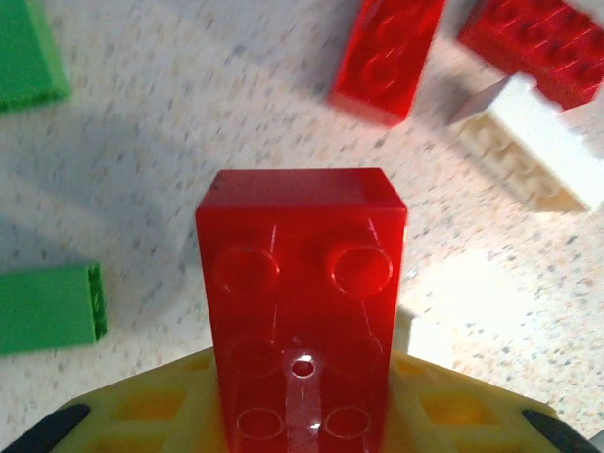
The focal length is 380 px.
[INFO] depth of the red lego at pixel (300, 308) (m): 0.06
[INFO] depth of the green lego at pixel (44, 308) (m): 0.14
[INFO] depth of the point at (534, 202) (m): 0.18
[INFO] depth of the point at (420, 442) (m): 0.06
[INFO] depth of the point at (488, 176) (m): 0.18
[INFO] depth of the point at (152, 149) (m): 0.16
